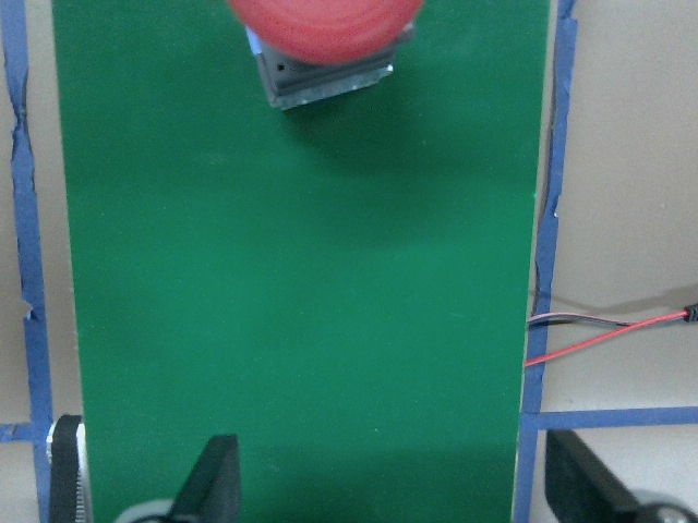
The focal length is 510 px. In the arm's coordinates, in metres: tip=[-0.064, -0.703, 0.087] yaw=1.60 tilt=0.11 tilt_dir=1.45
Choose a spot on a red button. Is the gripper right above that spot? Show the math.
Red button: pixel (316, 32)
Where the gripper would land: (379, 420)
Gap right in the image ≈ -0.022 m
Gap up in the image ≈ 0.110 m
Image right, in the arm's axes = (cos(yaw), sin(yaw)) = (cos(1.60), sin(1.60)) = (-0.029, 1.000)
Image up, in the arm's axes = (-sin(yaw), cos(yaw)) = (-1.000, -0.029)
Move = gap right × image right + gap up × image up = -0.022 × (-0.029, 1.000) + 0.110 × (-1.000, -0.029) = (-0.109, -0.025) m
Goal = tip + move = (-0.064, -0.703) + (-0.109, -0.025) = (-0.173, -0.728) m
Distance to move = √((-0.109)² + (-0.025)²) = 0.112 m
Lined up (within 0.02 m)? 0.112 ≥ 0.02, so no
